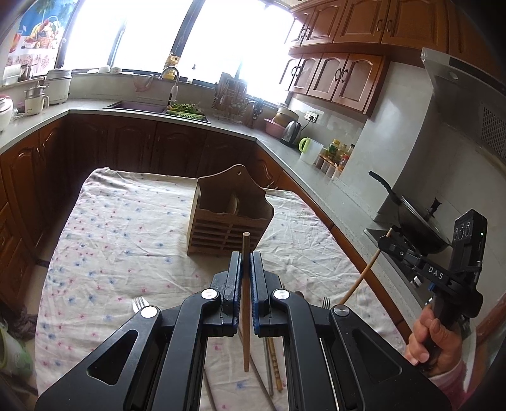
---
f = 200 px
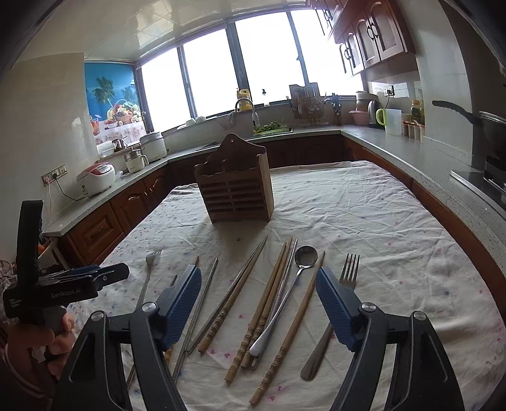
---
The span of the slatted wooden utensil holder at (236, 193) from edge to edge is 16 centimeters.
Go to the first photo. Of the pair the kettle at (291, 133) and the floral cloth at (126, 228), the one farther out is the kettle.
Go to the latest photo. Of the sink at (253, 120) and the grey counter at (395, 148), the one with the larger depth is the sink.
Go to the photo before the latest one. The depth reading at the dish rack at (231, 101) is 149 centimeters.
